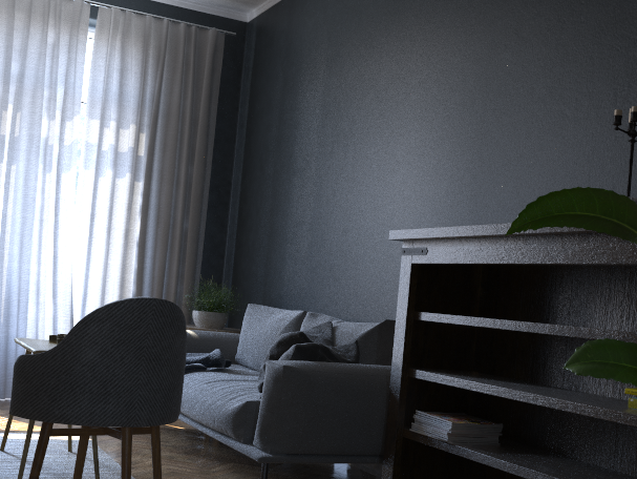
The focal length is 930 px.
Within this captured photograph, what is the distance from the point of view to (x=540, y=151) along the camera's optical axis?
3.76 meters

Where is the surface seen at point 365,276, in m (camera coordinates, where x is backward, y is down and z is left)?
(-5.02, 0.20, -0.26)

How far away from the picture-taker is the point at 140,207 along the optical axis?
6.75 metres

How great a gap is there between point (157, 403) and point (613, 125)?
1.93 m

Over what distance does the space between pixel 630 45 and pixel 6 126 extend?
4.42 metres

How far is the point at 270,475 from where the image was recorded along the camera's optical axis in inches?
174

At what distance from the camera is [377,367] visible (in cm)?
394

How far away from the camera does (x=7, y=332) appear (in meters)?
6.31

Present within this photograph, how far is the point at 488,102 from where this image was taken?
4.14 m

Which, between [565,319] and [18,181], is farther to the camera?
[18,181]

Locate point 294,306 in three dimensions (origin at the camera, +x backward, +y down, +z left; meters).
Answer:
(-5.87, 0.42, 0.15)

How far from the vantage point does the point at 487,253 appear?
3.28 m

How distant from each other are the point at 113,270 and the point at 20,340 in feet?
7.58

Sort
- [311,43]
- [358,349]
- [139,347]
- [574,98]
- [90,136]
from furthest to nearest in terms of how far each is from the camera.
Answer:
[90,136], [311,43], [358,349], [574,98], [139,347]

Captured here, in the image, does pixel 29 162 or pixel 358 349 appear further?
pixel 29 162

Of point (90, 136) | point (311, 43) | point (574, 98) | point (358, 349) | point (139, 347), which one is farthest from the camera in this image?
point (90, 136)

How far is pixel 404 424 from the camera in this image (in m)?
3.79

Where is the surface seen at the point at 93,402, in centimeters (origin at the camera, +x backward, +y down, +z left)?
(-317, 56, 77)

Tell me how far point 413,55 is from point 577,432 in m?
2.28

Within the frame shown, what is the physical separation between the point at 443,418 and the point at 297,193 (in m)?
2.77

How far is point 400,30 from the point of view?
4.99 m

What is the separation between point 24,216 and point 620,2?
14.2 ft

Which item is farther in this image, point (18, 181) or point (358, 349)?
point (18, 181)
